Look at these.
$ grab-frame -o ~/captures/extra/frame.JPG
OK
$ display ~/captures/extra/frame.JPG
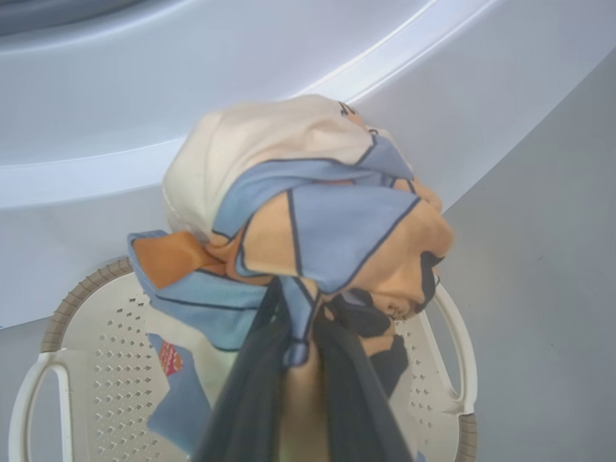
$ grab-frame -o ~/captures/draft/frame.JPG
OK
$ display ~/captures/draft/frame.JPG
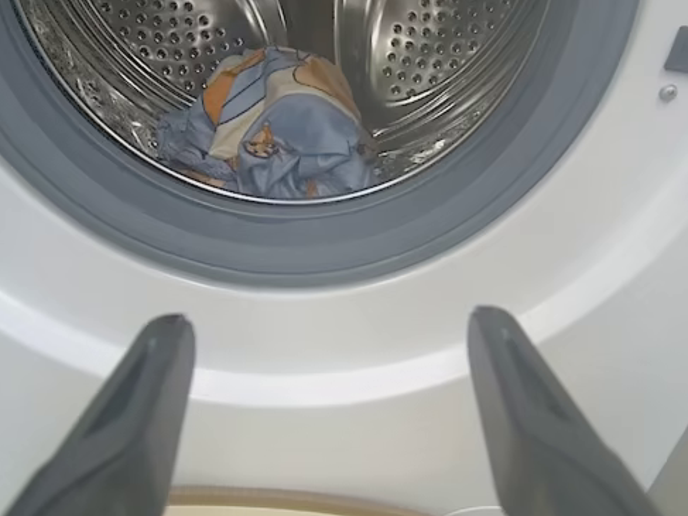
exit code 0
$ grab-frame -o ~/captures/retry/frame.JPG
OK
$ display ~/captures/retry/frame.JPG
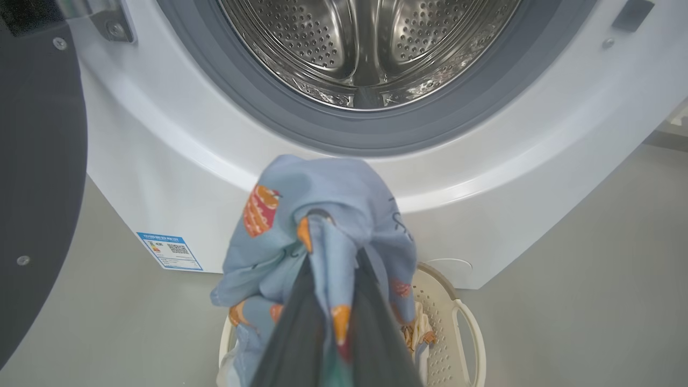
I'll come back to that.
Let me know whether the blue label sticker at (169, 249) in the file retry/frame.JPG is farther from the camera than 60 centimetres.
No

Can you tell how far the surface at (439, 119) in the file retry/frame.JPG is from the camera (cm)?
Around 24.5 centimetres

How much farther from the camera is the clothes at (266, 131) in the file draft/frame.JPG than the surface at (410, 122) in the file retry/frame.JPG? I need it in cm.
23.5 centimetres

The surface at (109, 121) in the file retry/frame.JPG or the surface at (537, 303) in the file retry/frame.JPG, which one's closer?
The surface at (109, 121) in the file retry/frame.JPG

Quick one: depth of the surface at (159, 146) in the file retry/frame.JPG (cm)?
Around 24.3 centimetres

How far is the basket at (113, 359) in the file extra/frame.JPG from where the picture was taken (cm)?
Around 24.8 centimetres

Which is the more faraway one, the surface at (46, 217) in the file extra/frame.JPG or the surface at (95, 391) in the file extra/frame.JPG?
The surface at (95, 391) in the file extra/frame.JPG

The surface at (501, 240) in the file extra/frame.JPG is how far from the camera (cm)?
Around 37.3 centimetres

